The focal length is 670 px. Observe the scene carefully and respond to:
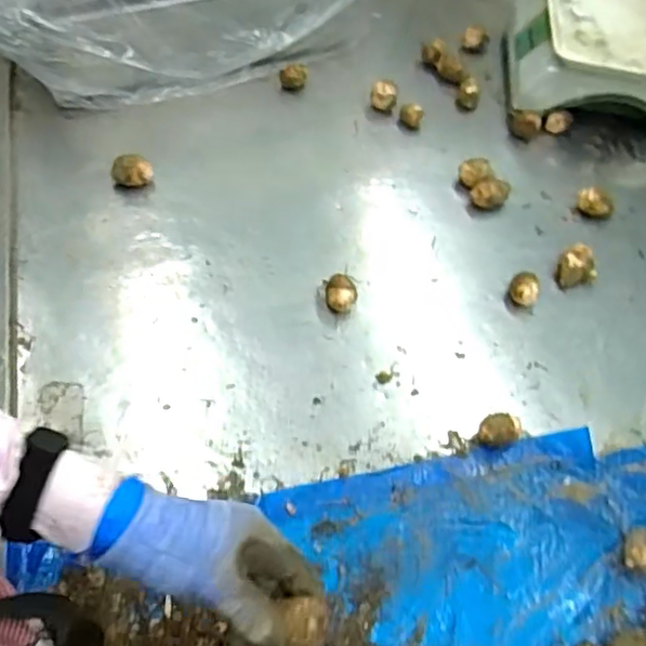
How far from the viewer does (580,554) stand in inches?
24.34

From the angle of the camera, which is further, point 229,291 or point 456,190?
point 456,190

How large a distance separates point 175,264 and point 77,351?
0.149 meters

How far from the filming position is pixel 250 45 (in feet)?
2.928

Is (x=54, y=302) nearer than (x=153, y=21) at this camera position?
Yes

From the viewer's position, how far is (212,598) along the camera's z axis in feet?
1.328

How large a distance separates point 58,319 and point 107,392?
105mm

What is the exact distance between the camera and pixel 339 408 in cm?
67.8

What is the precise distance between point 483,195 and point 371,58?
311 mm

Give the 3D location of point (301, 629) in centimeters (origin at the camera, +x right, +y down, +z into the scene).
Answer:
(-1.4, 19.3, 42.3)

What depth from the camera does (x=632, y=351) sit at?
757 millimetres

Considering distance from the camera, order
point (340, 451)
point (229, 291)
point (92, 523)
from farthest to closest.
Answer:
point (229, 291) > point (340, 451) > point (92, 523)

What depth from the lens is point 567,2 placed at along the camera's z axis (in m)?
0.909

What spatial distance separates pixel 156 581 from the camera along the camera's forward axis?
1.309 feet

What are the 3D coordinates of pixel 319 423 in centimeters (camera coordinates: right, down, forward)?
(-0.4, 10.0, 66.7)

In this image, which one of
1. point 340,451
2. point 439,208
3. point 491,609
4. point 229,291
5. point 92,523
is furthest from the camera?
point 439,208

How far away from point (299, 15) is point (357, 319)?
0.451 meters

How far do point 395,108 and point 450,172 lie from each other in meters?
0.123

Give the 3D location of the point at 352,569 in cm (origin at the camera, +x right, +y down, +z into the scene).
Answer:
(2.5, 21.6, 58.9)

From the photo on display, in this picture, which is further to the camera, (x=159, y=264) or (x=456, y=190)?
(x=456, y=190)

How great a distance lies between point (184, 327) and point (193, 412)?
0.337 feet

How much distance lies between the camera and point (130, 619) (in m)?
0.541

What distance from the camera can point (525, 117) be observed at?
0.917m
